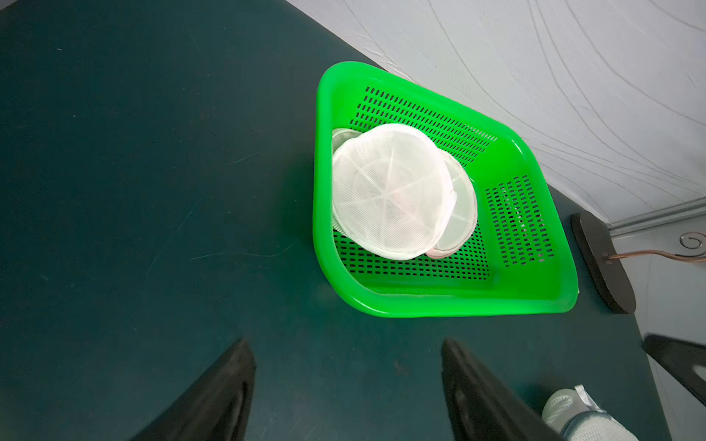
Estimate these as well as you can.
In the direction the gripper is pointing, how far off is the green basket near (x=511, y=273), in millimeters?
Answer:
240 mm
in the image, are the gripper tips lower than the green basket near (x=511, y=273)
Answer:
yes
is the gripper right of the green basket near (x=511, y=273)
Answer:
no
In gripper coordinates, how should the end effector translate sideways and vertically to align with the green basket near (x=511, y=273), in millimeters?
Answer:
252 mm to the right, 163 mm down
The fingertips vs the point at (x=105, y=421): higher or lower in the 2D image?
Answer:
higher
